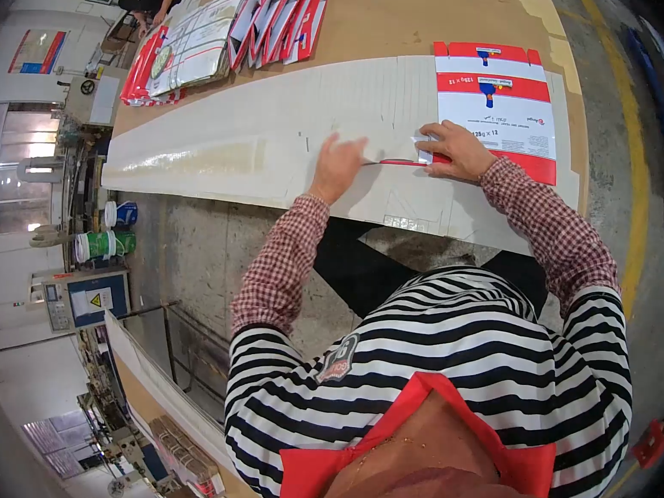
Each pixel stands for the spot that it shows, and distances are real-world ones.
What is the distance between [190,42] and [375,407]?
45.21 inches

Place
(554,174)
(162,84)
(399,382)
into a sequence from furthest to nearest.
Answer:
(162,84) → (554,174) → (399,382)

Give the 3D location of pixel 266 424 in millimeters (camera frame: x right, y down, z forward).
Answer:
(-58, 162, 196)

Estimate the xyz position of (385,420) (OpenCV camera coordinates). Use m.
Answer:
(0.044, 0.135, 0.173)

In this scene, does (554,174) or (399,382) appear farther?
(554,174)

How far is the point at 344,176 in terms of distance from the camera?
0.453m

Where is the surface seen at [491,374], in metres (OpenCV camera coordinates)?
(0.130, 0.100, 0.165)

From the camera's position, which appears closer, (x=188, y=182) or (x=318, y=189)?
(x=318, y=189)

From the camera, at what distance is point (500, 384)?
15.1cm

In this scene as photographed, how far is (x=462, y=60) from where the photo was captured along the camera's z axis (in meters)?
0.377

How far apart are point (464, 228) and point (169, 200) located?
8.464 feet

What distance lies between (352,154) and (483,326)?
343mm

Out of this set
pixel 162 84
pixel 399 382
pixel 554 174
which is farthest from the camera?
pixel 162 84

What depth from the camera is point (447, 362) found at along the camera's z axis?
197 mm

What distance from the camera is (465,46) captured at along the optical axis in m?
0.366

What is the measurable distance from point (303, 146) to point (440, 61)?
36.6 centimetres

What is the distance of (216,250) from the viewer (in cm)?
188.5

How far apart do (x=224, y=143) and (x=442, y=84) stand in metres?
0.620

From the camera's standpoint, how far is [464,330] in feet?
0.695

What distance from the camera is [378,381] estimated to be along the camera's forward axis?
0.203 m

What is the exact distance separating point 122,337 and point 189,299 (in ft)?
2.963

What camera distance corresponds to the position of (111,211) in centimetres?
243.5
